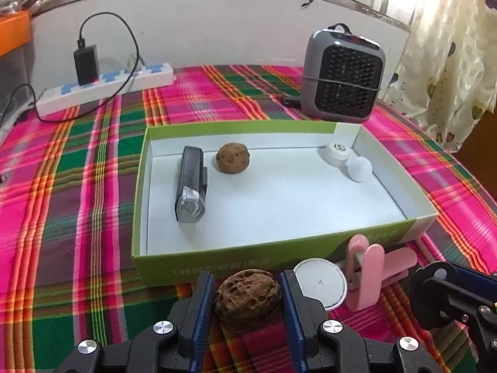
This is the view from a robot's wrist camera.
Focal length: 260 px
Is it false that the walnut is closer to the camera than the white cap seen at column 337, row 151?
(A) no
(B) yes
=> A
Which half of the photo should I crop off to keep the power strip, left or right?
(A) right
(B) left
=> A
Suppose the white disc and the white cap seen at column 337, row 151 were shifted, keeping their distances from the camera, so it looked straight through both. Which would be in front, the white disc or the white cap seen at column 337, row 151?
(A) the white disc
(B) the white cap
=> A
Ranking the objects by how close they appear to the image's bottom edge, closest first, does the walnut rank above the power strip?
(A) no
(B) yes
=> B
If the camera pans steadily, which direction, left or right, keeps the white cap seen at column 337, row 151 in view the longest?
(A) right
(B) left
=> A
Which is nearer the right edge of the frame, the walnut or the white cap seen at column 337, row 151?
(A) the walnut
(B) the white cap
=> B
